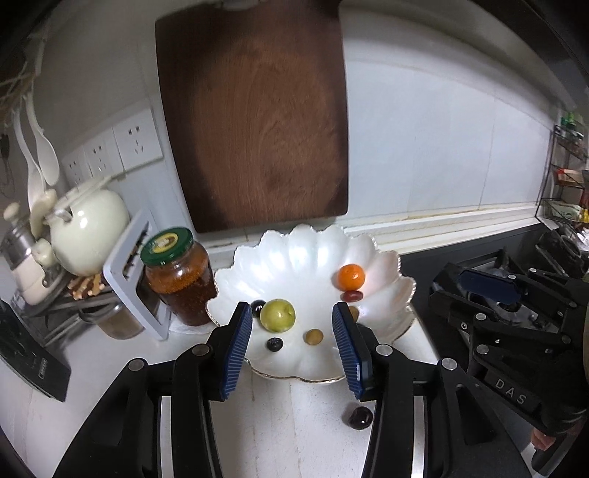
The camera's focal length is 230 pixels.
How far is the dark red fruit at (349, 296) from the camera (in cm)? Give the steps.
Real size ~ 3.5 cm
Endpoints: (340, 297), (363, 295)
Size in pixels = sqrt((363 - 340)**2 + (297 - 295)**2) = 23 px
Depth = focal length * real size / size in pixels = 230 * 3.5 / 23 = 35.0 cm
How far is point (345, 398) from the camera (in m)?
0.228
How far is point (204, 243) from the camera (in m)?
0.426
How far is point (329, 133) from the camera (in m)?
0.296
